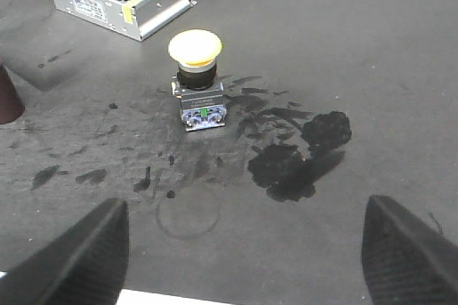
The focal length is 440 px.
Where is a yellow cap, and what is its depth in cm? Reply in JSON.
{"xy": [195, 48], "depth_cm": 31.9}
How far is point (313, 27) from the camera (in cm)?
47.8
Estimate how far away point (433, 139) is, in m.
0.35
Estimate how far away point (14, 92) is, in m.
0.36
